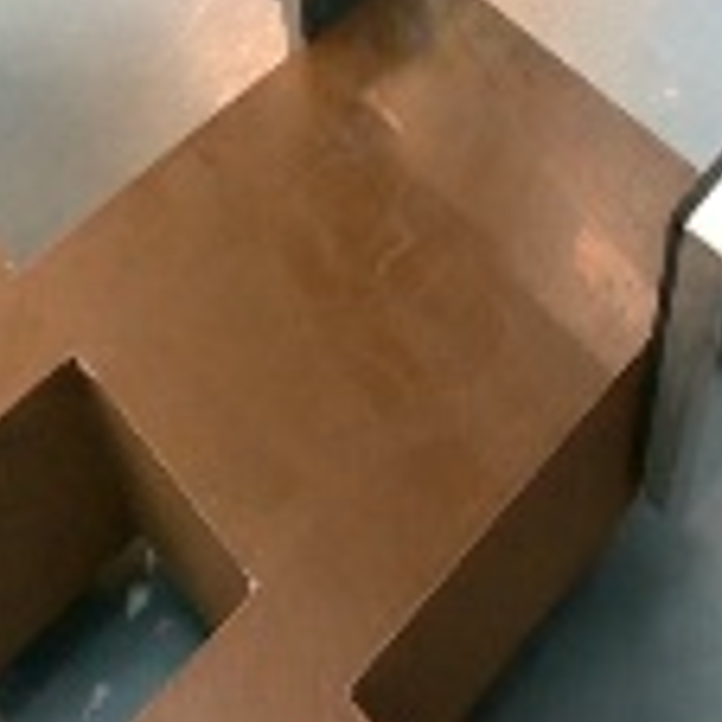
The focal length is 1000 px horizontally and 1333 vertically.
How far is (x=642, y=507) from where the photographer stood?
15.1cm

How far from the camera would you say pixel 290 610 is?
10.9cm

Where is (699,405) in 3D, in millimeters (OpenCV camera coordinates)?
(42, 4, 121)

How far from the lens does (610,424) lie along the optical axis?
12.4 centimetres

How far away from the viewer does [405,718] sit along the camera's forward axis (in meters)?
0.117

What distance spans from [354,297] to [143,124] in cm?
8.4

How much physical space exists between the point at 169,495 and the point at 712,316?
0.219ft

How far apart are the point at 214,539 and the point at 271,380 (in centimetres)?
1.7

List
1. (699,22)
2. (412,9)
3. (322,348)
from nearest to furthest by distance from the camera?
(322,348) < (412,9) < (699,22)

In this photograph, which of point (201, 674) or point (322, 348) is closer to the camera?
point (201, 674)

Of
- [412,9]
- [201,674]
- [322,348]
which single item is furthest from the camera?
[412,9]

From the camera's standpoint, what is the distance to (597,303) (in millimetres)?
125

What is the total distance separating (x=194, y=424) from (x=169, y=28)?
0.108 m

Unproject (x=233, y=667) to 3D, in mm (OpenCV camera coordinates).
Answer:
(-14, 25, 106)

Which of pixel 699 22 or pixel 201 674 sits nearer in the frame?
pixel 201 674

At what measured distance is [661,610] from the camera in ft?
0.465

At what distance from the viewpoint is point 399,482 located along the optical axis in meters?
0.115

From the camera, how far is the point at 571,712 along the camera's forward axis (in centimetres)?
13.5

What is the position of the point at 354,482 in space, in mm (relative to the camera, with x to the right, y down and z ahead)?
(-1, 11, 116)

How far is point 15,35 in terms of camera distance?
0.214 meters

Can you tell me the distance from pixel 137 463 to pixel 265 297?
23 mm

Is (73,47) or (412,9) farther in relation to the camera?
(73,47)

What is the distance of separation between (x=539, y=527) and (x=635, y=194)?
1.47 inches
